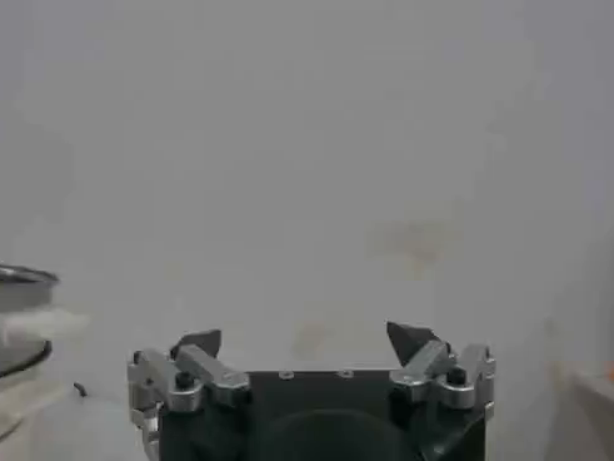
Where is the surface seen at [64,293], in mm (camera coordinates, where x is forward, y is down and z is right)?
(680, 109, -421)

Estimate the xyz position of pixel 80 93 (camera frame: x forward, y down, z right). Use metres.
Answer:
(0.711, -0.246, -0.407)

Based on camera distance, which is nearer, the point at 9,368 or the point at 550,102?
the point at 9,368

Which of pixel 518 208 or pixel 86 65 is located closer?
pixel 518 208

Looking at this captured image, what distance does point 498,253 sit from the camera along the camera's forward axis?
2.117 feet

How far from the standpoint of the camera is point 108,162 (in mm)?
700

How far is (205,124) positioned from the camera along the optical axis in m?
0.694

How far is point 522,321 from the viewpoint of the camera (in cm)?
63.6

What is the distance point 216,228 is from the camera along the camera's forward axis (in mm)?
680

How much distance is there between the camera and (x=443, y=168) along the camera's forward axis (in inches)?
25.98

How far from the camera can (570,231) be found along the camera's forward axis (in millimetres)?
640

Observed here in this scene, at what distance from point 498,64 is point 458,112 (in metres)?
0.098

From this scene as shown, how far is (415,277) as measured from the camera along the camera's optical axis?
2.138ft

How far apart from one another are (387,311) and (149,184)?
1.480 ft

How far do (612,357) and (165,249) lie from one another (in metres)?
0.714

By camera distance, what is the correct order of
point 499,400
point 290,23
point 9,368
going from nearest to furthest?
point 9,368
point 499,400
point 290,23

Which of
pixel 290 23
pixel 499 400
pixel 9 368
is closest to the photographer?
pixel 9 368

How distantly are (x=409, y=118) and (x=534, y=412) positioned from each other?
491 millimetres

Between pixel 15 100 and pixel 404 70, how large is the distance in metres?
0.694

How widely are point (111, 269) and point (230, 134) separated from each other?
0.308 meters

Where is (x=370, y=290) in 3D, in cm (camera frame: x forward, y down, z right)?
(65.5, 9.5, 10.0)

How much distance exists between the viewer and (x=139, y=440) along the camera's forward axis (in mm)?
531
